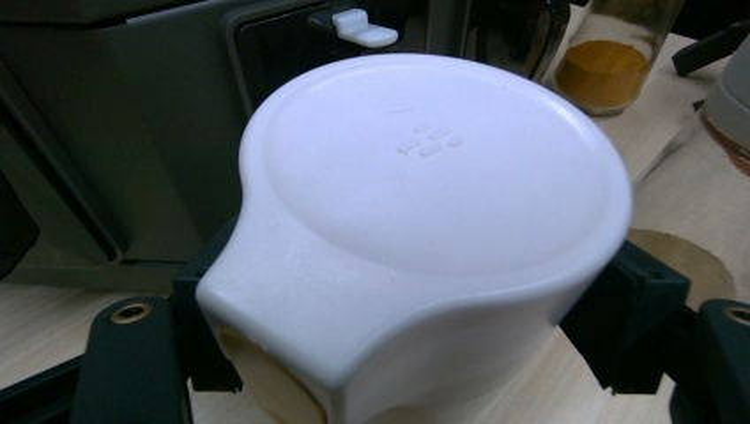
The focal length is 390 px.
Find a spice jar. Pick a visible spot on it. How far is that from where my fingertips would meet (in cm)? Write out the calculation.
Where the fingertips would meet: at (407, 237), depth ≈ 11.4 cm
Spice jar: at (627, 25), depth ≈ 25.1 cm
Ahead = object depth - fingertip depth = 25.1 - 11.4 = 13.7 cm
Right of the fingertips ≈ 15.6 cm
Down from the fingertips ≈ -13.1 cm
Straight-line distance = √(ahead² + right² + down²) = √(13.7² + 15.6² + (-13.1)²) = 24.5 cm
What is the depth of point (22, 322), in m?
0.152
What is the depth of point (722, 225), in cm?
11.8
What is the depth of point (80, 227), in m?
0.122
